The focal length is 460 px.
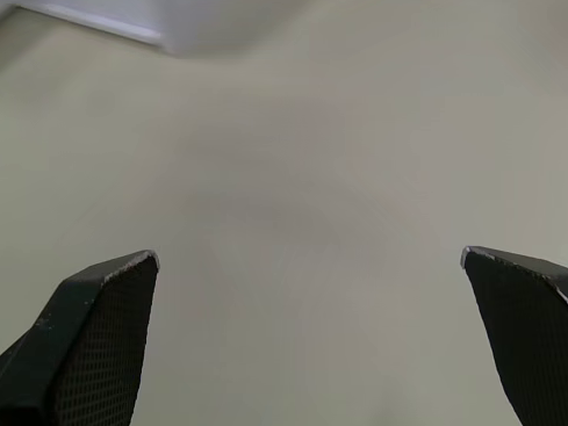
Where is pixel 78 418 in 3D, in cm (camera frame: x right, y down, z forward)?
(-2.8, 2.8, 6.0)

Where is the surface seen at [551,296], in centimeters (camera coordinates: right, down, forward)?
(4.1, 1.3, 7.2)

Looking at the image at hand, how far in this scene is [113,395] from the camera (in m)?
0.072

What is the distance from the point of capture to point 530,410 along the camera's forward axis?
0.078 meters

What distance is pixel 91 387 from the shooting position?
64mm

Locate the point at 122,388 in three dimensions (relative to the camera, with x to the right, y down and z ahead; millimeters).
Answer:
(-27, 30, 76)

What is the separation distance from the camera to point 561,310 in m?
0.069

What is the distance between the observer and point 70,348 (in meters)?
0.060

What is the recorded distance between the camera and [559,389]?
0.070m

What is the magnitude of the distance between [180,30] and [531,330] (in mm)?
265

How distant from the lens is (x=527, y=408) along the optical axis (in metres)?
0.079

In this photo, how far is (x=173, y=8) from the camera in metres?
0.270

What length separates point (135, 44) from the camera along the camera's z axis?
0.982ft
